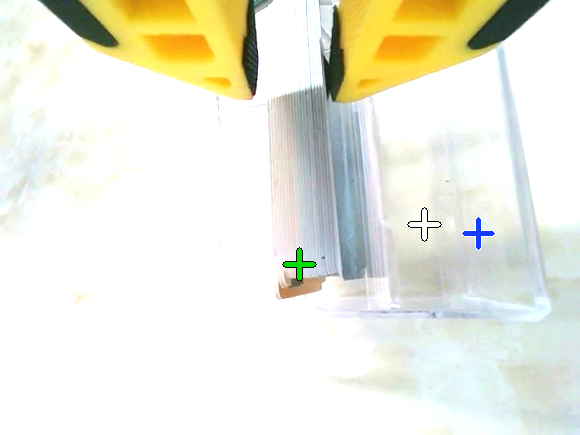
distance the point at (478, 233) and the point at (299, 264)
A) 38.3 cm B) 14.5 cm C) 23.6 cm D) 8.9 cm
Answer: D
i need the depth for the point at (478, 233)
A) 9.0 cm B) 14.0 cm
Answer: B
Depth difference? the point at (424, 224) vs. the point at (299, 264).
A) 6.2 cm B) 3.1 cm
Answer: A
